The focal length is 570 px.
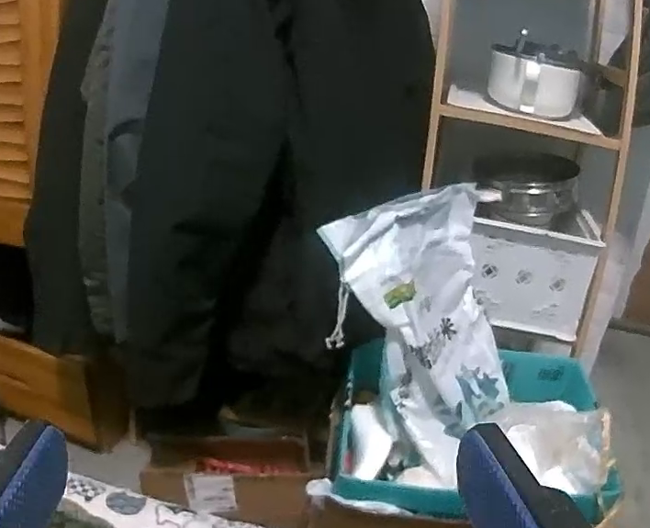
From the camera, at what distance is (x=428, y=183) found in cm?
80.5

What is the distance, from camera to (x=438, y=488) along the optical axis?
58.2cm

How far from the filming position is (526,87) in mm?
766

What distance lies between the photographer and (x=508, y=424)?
630 mm

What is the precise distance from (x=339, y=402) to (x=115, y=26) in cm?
55.5

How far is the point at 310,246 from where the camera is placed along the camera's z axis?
683mm

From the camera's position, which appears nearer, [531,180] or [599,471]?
[599,471]

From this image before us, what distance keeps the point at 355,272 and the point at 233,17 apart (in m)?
0.32

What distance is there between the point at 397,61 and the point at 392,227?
320 mm

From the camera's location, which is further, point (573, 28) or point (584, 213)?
point (573, 28)

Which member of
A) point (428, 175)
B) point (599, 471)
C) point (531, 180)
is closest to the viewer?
point (599, 471)

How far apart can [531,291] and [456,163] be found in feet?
1.08

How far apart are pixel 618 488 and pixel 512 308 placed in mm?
327

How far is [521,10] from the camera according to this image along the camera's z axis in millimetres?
951

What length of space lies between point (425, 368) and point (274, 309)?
22.6cm

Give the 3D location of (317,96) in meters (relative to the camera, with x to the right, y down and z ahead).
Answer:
(-0.007, -0.195, 0.645)

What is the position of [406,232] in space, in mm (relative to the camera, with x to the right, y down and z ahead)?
(93, -36, 646)

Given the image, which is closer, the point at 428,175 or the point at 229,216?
the point at 229,216

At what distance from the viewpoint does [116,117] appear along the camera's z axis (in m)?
0.62

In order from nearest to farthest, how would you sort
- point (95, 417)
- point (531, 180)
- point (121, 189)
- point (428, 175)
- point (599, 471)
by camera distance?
point (599, 471), point (121, 189), point (428, 175), point (531, 180), point (95, 417)

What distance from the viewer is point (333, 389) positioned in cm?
76.7

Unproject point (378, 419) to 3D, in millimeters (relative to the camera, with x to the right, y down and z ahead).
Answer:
(72, 199, 713)

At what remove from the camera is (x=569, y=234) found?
2.742 feet
